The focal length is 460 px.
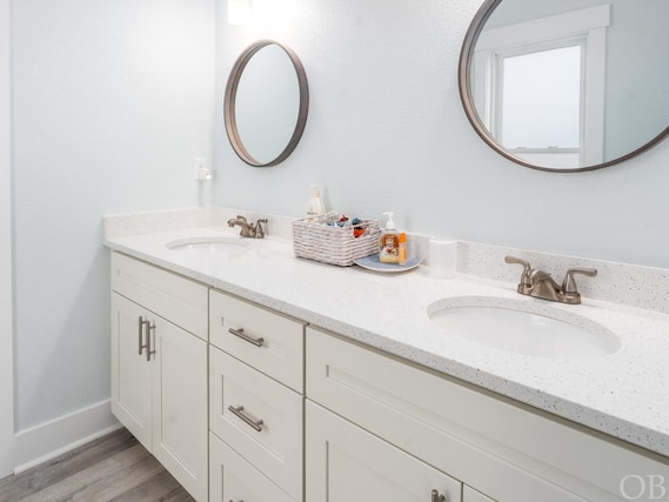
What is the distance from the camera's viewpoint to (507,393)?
0.72 m

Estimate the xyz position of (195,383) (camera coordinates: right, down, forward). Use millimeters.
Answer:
(-446, 428, 1491)

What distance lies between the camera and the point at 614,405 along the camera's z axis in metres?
0.64

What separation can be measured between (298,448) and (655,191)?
1.04 m

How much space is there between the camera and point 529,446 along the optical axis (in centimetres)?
70

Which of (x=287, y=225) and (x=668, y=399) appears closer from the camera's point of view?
(x=668, y=399)

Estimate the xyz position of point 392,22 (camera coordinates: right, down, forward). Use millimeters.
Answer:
(192, -758, 1524)

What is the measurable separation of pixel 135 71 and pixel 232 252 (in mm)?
907

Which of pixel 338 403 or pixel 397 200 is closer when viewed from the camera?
pixel 338 403

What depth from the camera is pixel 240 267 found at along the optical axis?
4.86 ft

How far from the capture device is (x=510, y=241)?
4.28 ft

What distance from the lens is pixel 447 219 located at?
1440 mm

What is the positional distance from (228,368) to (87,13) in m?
1.56

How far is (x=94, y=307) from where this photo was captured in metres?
2.02

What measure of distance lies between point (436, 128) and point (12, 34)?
1558 mm

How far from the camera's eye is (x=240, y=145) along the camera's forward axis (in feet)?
7.14

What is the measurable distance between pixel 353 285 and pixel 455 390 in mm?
532

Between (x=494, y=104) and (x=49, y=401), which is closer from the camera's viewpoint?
(x=494, y=104)

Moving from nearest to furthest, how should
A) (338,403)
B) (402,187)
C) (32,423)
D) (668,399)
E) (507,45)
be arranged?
(668,399)
(338,403)
(507,45)
(402,187)
(32,423)

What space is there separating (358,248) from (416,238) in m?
0.20

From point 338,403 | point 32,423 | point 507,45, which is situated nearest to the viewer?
point 338,403

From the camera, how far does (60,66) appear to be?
1.82 m

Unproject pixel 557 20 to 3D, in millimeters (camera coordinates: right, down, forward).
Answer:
(575, -592, 1168)
